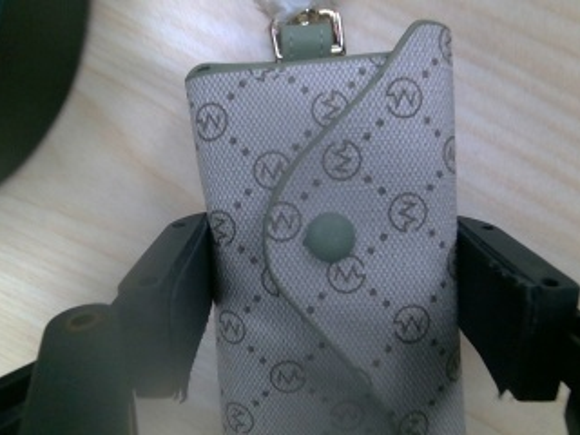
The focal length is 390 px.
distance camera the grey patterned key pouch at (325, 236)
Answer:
77 millimetres
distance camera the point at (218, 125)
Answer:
79 millimetres
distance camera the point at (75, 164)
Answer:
113 millimetres
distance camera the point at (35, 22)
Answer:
88 millimetres
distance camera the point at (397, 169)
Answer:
76 millimetres
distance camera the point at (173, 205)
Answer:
114 millimetres
